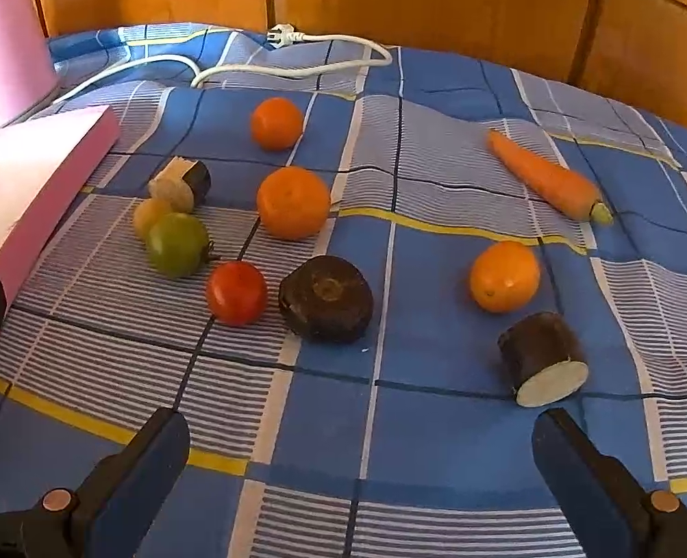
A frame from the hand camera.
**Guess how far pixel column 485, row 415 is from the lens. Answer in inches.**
6.4 in

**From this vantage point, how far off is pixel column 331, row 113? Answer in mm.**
332 mm

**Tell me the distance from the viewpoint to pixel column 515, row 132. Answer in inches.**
12.9 in

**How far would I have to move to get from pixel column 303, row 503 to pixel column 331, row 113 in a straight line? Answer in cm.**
29.3 cm

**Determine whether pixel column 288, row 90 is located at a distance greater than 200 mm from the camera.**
yes

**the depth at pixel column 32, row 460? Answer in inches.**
5.3 in

